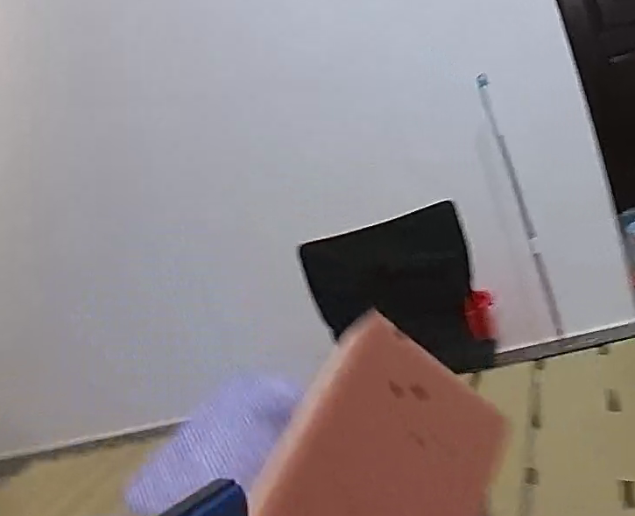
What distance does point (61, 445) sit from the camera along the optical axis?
2505 millimetres

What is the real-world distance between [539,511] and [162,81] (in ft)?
6.232

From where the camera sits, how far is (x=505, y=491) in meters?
0.365

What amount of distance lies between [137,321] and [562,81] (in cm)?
154.7

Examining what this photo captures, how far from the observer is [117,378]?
2287 mm

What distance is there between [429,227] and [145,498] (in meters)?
1.132

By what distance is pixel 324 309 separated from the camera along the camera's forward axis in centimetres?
139.6

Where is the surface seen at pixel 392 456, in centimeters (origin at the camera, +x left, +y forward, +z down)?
(-2.3, 20.2, 6.4)

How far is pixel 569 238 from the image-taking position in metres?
1.638

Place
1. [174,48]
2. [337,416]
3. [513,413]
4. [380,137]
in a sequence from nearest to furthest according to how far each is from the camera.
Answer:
[337,416] → [513,413] → [380,137] → [174,48]

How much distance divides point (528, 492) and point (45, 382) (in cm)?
246.4

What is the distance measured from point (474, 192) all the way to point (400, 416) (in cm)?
155.9

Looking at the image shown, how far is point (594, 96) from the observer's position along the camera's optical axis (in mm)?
3561

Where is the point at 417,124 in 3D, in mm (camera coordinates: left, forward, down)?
(-260, 1727, -362)

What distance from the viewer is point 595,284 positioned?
5.372ft

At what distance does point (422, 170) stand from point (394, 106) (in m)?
0.193

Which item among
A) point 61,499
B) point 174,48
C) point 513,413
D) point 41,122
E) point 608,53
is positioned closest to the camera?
point 513,413

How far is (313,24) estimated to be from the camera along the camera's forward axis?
5.824 feet

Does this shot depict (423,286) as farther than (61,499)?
Yes

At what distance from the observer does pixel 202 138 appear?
6.443 ft

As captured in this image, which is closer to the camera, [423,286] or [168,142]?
[423,286]

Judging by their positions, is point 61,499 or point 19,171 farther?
point 19,171

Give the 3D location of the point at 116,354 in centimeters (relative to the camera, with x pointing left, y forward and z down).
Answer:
(73.3, 226.0, 32.4)
